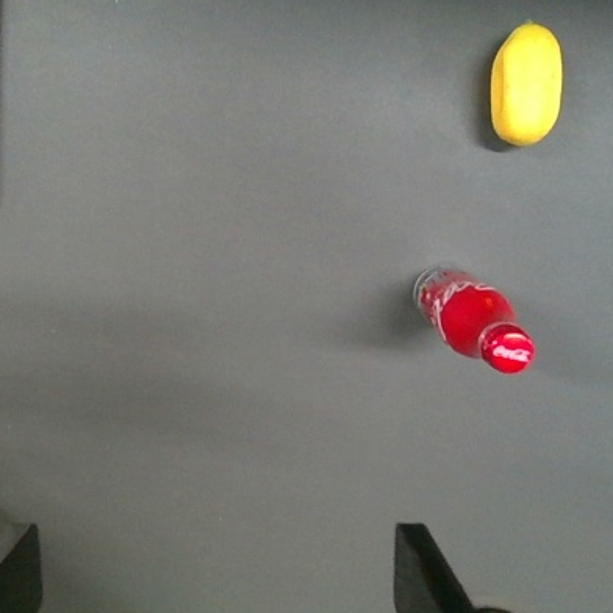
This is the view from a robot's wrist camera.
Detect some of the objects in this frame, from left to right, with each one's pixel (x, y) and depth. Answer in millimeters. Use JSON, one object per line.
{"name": "red soda bottle", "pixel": [471, 316], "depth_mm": 392}
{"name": "yellow mango", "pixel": [527, 71], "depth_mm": 436}

